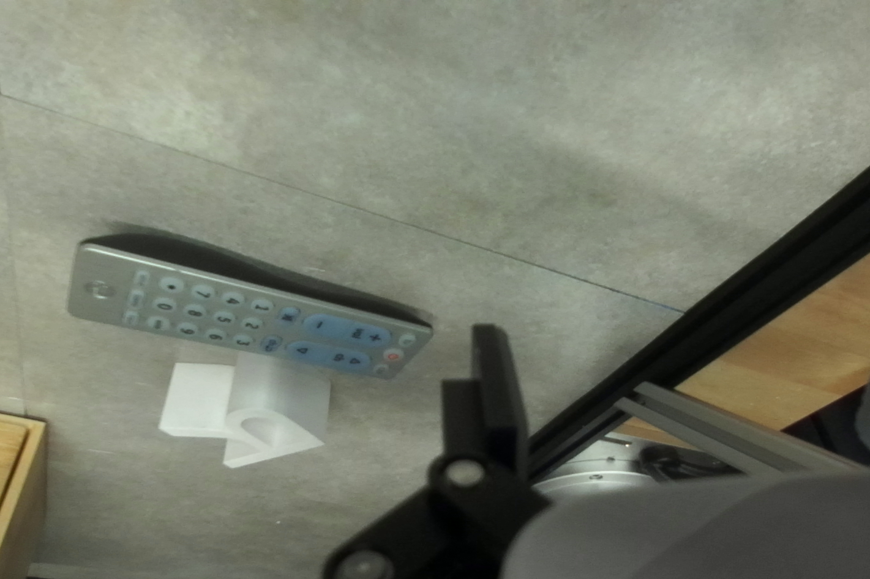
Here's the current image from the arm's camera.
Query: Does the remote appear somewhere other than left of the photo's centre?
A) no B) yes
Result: A
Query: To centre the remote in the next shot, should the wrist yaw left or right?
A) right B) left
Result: B
